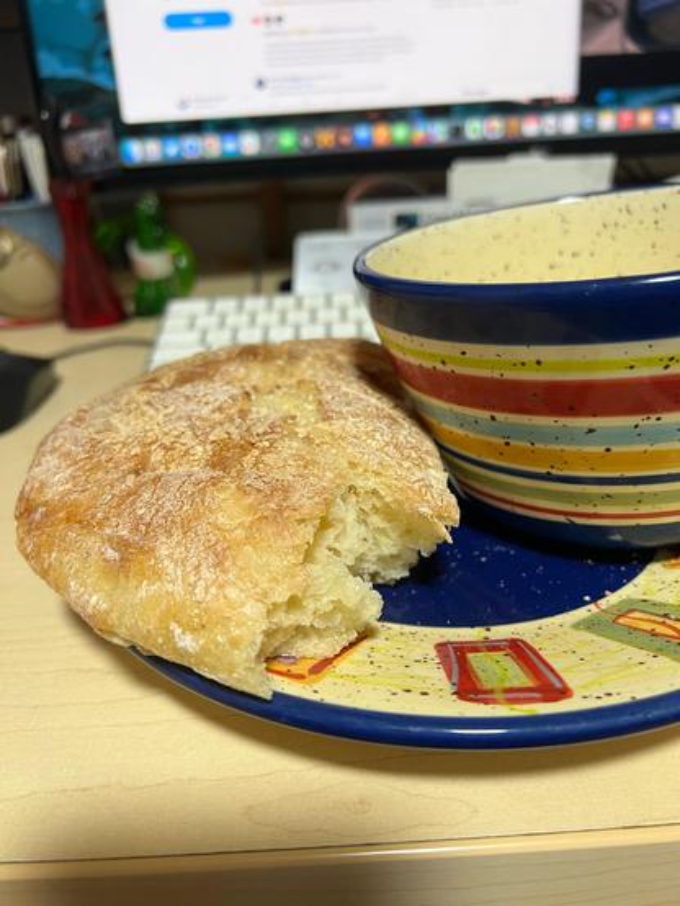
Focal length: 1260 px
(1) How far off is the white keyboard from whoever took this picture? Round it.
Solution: roughly 84 cm
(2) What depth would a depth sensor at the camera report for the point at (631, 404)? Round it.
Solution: roughly 56 cm
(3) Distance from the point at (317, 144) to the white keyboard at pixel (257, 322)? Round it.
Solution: roughly 15 cm
